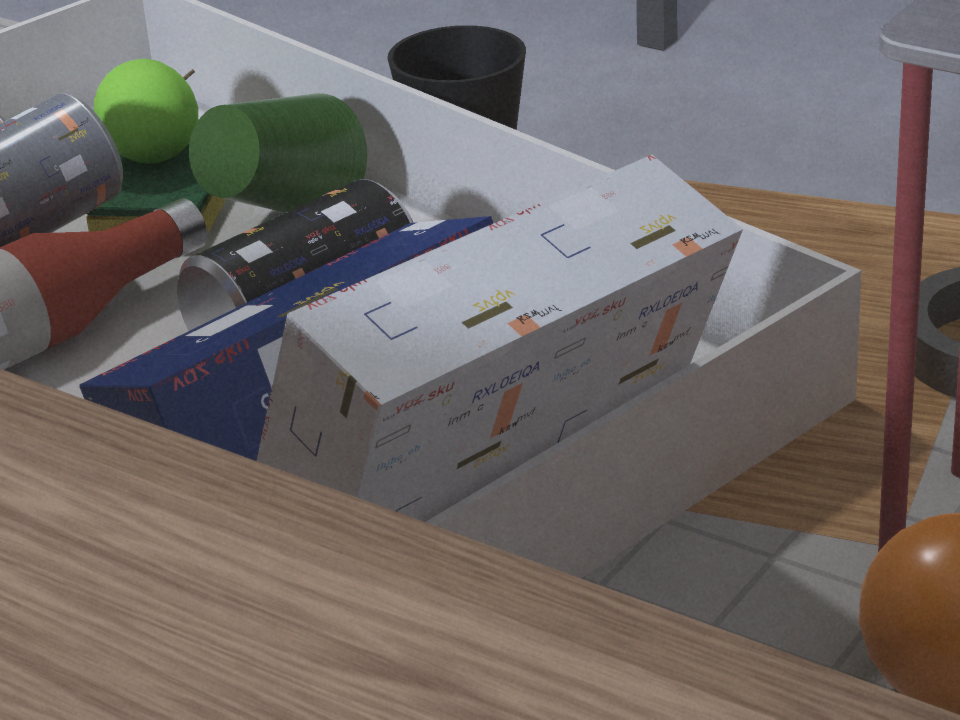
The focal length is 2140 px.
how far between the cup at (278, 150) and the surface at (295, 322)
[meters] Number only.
0.389
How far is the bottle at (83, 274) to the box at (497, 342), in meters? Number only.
0.376
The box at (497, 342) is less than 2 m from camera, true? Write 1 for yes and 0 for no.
1
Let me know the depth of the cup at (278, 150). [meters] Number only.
1.200
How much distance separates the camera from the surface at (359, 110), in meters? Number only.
1.296
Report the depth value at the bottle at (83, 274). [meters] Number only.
1.146
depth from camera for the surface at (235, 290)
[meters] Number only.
1.096
